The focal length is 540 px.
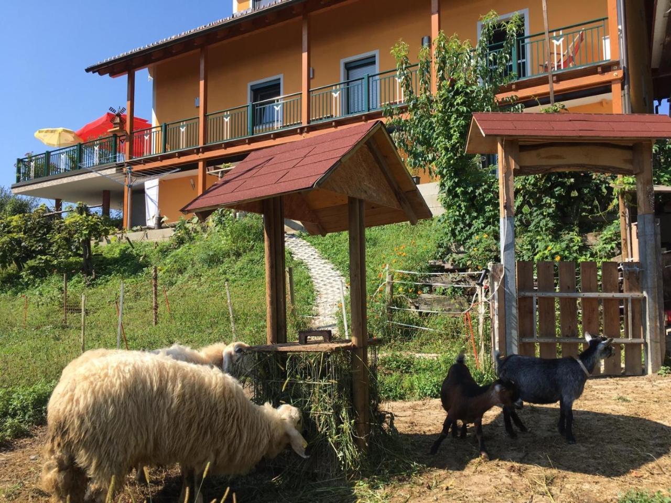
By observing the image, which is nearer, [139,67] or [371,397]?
[371,397]

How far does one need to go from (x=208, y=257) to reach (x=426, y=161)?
21.8 ft

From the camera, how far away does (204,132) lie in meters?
20.0

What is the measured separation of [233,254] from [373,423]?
36.0 ft

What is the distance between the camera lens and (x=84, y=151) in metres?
23.1

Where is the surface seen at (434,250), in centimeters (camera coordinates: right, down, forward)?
(211, -2, 1142)

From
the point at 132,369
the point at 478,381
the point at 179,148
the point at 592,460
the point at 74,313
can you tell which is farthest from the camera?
the point at 179,148

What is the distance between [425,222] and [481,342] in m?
7.12

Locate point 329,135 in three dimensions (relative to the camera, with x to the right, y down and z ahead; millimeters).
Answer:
(-54, -1149, 5301)

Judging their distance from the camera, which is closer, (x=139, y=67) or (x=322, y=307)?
(x=322, y=307)

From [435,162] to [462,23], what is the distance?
21.8 ft

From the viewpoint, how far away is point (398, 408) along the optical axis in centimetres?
637

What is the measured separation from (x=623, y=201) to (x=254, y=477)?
321 inches

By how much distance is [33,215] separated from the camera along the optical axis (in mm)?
17922

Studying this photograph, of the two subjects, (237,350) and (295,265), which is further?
(295,265)

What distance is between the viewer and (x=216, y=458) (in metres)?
4.10

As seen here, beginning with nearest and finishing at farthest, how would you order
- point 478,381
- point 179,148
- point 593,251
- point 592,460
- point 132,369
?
1. point 132,369
2. point 592,460
3. point 478,381
4. point 593,251
5. point 179,148

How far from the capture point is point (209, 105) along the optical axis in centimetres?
2236

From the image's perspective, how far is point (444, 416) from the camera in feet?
19.5

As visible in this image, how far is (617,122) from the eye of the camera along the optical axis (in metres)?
7.10

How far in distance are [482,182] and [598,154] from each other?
495cm

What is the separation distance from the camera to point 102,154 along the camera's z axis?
23.0 metres

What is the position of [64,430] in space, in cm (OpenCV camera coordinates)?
(-184, 122, 365)
